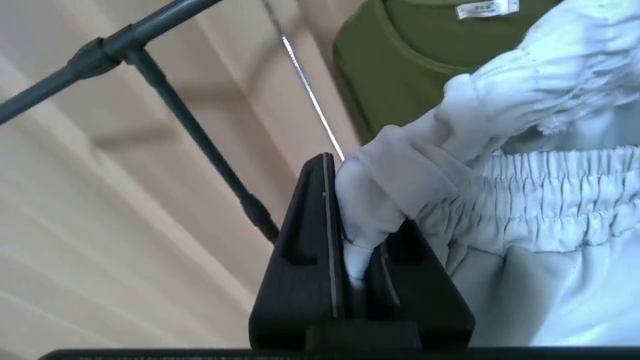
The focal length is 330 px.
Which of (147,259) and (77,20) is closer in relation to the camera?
(77,20)

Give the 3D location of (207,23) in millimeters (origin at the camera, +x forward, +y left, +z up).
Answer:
(490, 165, 238)

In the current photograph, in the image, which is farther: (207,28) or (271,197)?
(271,197)

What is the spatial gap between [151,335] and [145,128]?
0.783m

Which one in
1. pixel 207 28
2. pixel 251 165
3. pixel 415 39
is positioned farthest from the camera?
pixel 251 165

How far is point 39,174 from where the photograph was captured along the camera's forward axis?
2.030ft

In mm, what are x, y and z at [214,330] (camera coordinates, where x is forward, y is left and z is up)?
(1056, 333, -486)

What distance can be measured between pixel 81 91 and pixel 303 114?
0.367 m

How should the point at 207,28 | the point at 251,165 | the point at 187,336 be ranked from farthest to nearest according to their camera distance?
the point at 187,336, the point at 251,165, the point at 207,28

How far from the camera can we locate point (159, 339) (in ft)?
3.460

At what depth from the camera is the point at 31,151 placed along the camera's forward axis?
58.4 centimetres

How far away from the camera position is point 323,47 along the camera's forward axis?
0.544m

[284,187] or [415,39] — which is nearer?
[415,39]

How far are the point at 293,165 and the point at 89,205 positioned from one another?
0.436 metres

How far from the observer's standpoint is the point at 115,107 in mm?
549

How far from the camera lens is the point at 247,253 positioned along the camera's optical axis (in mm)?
818

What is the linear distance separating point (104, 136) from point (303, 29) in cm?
39.9

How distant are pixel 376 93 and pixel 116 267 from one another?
0.767 m

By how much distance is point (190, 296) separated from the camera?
92.8 centimetres

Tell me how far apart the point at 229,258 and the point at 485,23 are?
74.1cm

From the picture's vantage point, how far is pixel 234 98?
57.7cm

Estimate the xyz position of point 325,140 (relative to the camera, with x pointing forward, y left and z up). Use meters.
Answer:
(0.630, -0.016, 0.078)

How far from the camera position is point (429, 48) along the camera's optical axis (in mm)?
350
